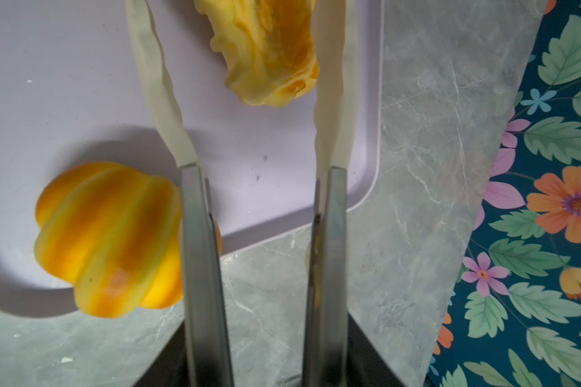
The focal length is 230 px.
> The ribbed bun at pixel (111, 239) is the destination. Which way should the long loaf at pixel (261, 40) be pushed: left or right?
left
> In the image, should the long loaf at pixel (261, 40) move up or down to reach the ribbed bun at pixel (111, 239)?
down
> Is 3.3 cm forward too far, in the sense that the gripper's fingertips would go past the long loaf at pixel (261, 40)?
nope
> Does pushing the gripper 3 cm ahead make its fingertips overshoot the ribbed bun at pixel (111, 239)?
yep
